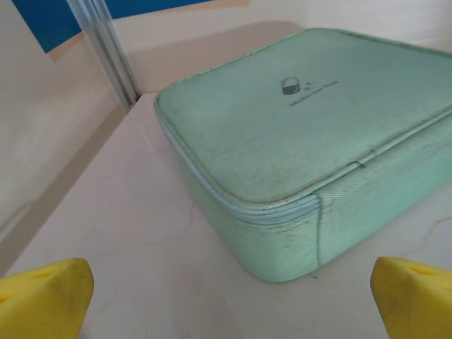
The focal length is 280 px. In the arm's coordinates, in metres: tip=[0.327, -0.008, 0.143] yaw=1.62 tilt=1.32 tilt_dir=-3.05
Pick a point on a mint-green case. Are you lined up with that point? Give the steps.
Mint-green case: pixel (304, 141)
Where the gripper would land if it went straight down: below the image
Offset right in the image ~ 0.048 m
Offset up in the image ~ 0.117 m
Image right, in the arm's axes = (cos(yaw), sin(yaw)) = (cos(1.62), sin(1.62)) = (-0.049, 0.999)
Image up, in the arm's axes = (-sin(yaw), cos(yaw)) = (-0.999, -0.049)
Move = offset right * image right + offset up * image up = 0.048 * (-0.049, 0.999) + 0.117 * (-0.999, -0.049) = (-0.119, 0.042) m
New position = tip + move = (0.327, -0.008) + (-0.119, 0.042) = (0.208, 0.034) m
Length of the move = sqrt((-0.119)**2 + 0.042**2) = 0.126 m
Lined up (within 0.02 m)? 0.126 >= 0.02, so no
